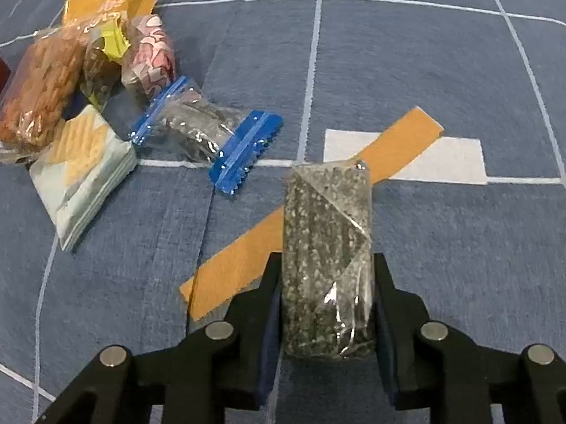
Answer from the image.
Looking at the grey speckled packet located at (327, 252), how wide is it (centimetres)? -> My estimate is 2.6 cm.
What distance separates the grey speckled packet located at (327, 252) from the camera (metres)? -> I'd estimate 0.100 m.
